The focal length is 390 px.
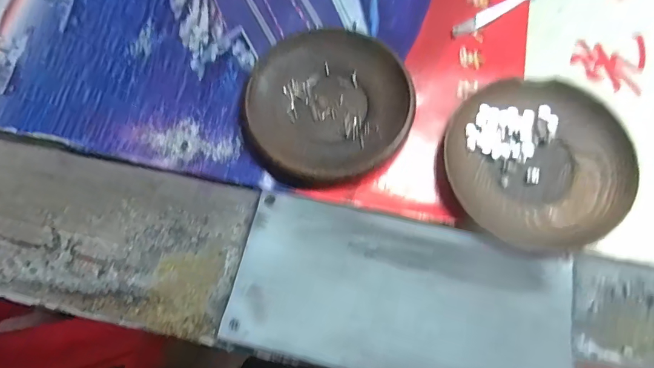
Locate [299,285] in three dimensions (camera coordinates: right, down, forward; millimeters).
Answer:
(-16, 61, 236)

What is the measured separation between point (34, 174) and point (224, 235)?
14.9cm

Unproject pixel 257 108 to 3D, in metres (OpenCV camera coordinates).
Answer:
(-0.048, -0.052, 0.270)

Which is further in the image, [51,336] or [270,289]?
[51,336]

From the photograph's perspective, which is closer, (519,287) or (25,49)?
(519,287)

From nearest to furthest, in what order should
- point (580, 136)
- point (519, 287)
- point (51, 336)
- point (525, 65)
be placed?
point (519, 287), point (580, 136), point (525, 65), point (51, 336)

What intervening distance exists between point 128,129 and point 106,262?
94 millimetres

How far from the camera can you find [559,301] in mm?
230

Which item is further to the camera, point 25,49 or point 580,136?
point 25,49

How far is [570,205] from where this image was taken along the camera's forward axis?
9.70 inches

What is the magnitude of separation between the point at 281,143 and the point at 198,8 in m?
0.139

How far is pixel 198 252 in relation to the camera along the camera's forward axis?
0.841 ft

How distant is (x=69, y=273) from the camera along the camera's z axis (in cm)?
25.6

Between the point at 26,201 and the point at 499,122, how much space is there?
1.077 feet

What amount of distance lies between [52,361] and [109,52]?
422mm

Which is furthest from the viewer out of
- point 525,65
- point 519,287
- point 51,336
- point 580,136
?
point 51,336

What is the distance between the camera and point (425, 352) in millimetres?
225

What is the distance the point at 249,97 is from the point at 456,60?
15.3 cm

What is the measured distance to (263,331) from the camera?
0.230 m

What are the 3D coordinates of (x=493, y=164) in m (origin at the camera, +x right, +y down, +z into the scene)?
(0.109, -0.013, 0.257)

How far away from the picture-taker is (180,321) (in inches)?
9.62

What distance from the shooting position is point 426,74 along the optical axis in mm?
286

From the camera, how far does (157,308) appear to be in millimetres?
247
